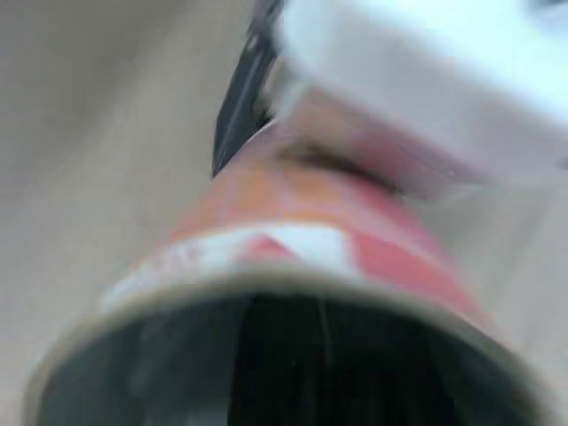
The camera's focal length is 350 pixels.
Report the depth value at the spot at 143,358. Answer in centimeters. 6.7
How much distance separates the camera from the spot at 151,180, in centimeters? 17.9
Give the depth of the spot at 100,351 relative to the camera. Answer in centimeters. 6.0
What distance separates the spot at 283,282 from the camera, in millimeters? 54
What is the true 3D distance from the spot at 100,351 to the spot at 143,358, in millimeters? 9
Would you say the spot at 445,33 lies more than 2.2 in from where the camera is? Nope
